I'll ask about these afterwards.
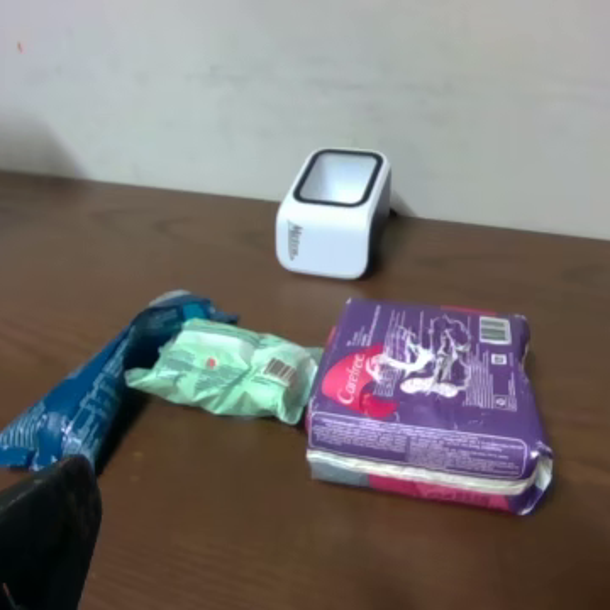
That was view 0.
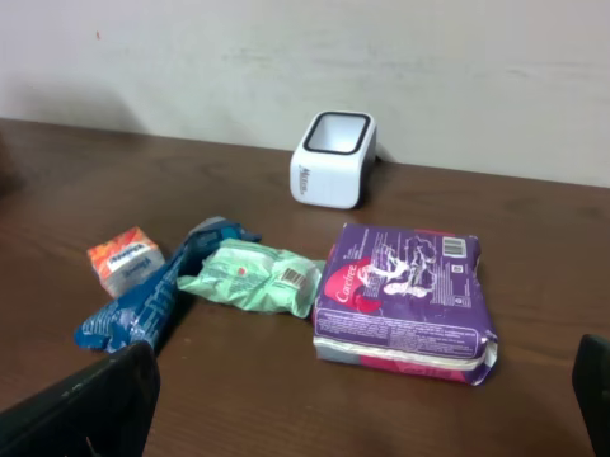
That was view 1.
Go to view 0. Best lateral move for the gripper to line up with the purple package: right.
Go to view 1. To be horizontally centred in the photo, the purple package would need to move left.
